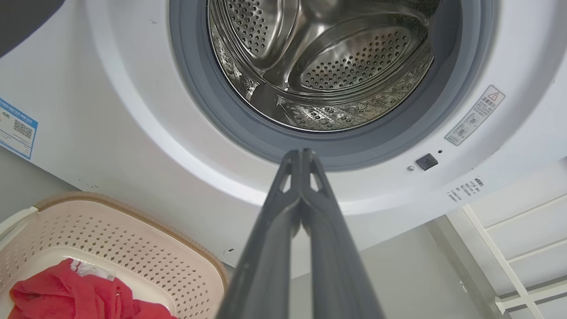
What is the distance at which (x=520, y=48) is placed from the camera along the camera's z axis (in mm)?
241

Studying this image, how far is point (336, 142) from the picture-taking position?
404mm

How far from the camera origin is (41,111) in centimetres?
38.0

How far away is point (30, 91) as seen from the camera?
359mm

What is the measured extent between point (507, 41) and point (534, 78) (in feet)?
0.178

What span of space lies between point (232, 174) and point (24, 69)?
295 millimetres

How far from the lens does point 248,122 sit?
0.397m

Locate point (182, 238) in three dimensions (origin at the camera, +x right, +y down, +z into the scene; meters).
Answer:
(-0.156, 0.122, 0.433)

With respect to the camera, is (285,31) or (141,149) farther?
(285,31)

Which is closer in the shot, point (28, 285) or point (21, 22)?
point (21, 22)

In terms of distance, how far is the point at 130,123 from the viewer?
1.201 ft

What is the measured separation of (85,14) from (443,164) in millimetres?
464

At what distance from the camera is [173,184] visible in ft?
1.431

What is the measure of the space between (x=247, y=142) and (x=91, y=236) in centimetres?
29.2

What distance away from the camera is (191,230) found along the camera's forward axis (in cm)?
52.1

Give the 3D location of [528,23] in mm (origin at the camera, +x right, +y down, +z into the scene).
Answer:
(239, -132, 225)

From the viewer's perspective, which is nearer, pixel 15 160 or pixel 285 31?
pixel 15 160

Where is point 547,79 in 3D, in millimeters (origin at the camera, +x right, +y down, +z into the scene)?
(275, -83, 243)

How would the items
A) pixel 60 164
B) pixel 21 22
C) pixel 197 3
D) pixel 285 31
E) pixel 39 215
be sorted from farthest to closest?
pixel 285 31 → pixel 60 164 → pixel 39 215 → pixel 197 3 → pixel 21 22

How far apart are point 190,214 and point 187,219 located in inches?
0.72

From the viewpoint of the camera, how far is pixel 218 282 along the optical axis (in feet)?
1.464

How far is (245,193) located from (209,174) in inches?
2.53

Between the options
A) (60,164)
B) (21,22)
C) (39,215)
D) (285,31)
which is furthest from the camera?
(285,31)
